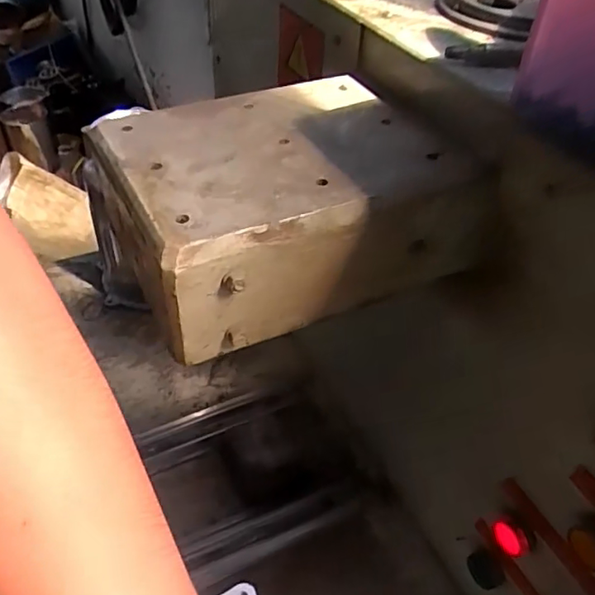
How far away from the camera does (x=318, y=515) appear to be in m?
0.560

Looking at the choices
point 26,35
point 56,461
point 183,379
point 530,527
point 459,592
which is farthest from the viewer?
point 26,35

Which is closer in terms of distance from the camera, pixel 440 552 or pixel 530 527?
pixel 530 527

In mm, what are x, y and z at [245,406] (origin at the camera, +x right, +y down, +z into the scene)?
(-61, 126, 651)

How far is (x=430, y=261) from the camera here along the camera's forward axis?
35.4cm

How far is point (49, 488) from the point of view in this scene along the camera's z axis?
0.175m

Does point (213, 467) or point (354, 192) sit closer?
point (354, 192)

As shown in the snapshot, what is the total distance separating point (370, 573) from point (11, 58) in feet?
7.283

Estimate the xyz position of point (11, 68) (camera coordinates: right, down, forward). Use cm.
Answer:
(-105.3, -84.6, 206.9)

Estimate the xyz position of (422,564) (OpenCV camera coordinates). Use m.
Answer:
(0.119, 0.253, 0.533)

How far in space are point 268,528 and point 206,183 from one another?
0.372 meters

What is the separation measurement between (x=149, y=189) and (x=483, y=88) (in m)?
0.216

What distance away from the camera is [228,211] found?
29.0 centimetres

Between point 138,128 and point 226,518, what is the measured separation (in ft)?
1.257

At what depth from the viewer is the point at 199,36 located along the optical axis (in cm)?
145.8

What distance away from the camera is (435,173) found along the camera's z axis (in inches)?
13.11

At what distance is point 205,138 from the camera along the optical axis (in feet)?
1.121

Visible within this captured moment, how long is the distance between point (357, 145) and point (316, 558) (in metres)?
0.387

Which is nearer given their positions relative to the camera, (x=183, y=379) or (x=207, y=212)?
(x=207, y=212)

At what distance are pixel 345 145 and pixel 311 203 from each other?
2.60 inches

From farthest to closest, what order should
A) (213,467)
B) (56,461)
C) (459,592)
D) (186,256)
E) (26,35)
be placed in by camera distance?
(26,35) > (213,467) > (459,592) > (186,256) > (56,461)

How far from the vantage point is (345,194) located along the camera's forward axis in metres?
0.308

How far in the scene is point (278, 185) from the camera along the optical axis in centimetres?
31.3
